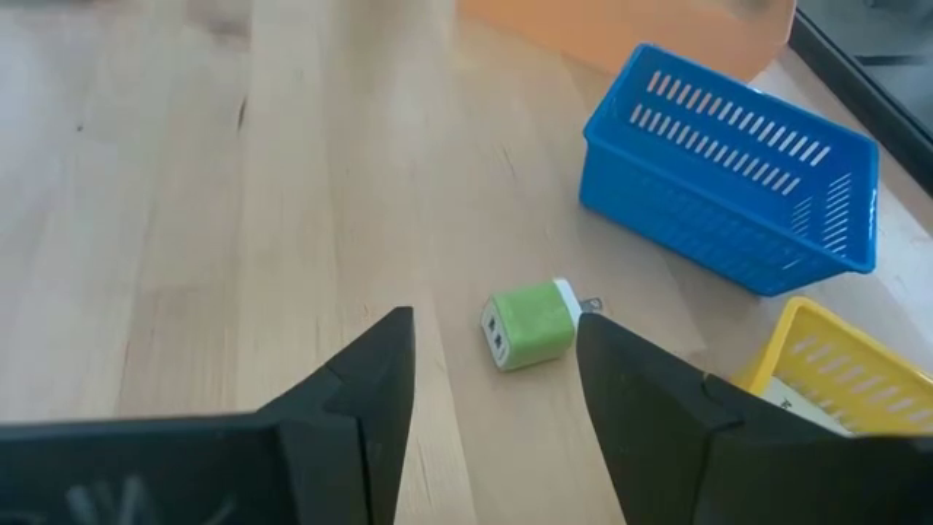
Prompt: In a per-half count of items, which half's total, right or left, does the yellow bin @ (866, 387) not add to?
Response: left

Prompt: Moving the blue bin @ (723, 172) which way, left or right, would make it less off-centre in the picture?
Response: left

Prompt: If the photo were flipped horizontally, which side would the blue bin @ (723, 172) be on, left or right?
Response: left

